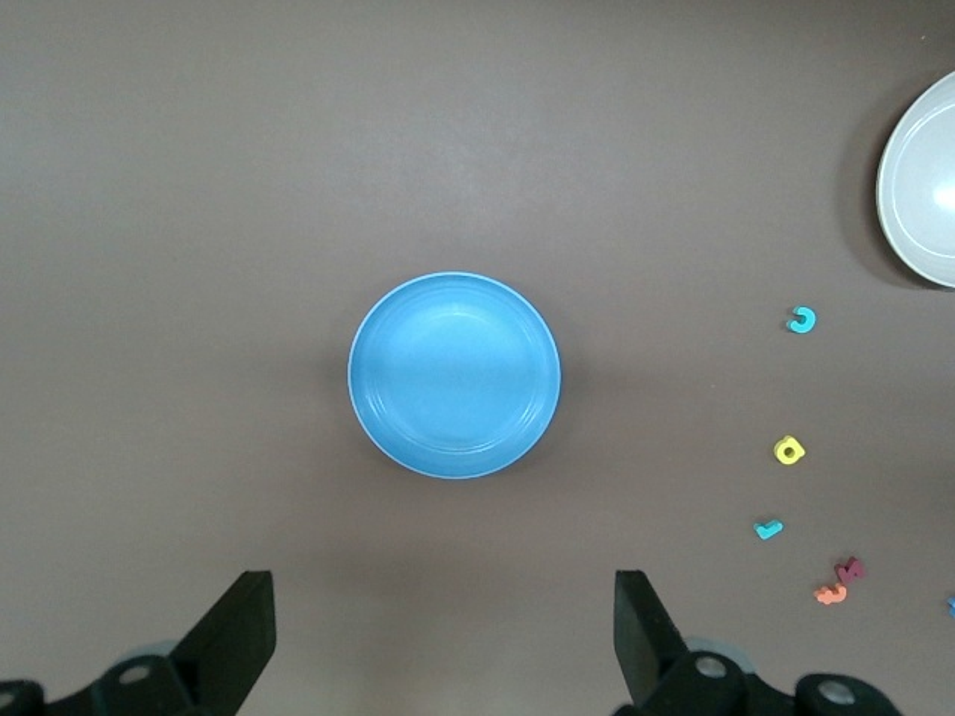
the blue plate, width 198 millimeters
